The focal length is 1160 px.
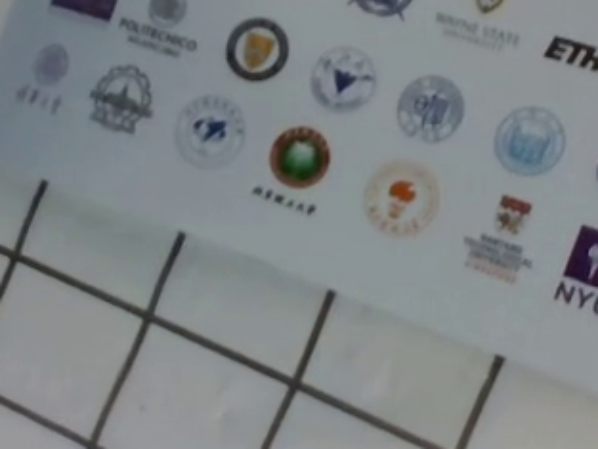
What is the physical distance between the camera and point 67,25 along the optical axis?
1.102ft

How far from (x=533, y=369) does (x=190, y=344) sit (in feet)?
0.31

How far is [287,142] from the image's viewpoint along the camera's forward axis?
0.31 metres

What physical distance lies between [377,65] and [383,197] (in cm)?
3.5

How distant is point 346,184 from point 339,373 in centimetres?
4.9

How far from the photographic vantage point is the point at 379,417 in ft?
0.96

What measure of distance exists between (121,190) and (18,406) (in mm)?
69

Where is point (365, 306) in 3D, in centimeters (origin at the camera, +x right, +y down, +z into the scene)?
(1.7, 2.1, 29.9)

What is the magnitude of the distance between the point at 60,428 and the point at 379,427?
0.09m

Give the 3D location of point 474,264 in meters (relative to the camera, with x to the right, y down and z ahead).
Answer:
(0.044, 0.010, 0.289)

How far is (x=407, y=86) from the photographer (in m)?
0.30

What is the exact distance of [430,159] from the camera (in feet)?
0.97

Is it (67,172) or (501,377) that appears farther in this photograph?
(67,172)

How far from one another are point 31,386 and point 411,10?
0.490 ft

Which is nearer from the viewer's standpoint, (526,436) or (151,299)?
(526,436)

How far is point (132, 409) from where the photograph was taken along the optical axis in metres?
0.32

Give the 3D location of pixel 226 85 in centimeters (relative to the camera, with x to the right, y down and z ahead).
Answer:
(-2.0, -3.8, 31.6)

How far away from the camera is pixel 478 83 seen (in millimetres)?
295

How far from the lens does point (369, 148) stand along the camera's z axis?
30.2 cm

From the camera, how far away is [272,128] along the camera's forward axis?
310 millimetres
